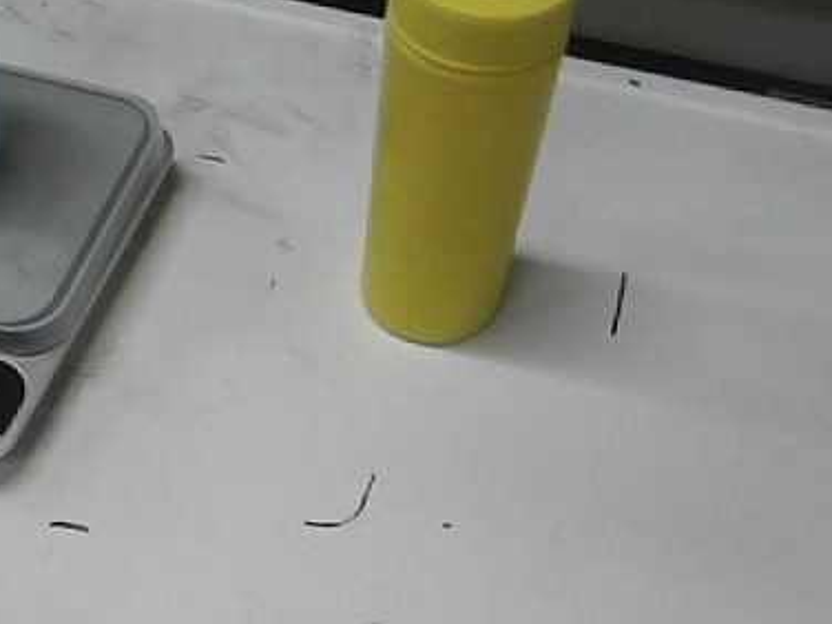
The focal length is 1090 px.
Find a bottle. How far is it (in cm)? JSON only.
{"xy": [476, 21], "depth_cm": 34.5}
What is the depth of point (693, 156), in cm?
55.6
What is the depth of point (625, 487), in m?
0.45
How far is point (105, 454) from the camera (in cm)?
44.3
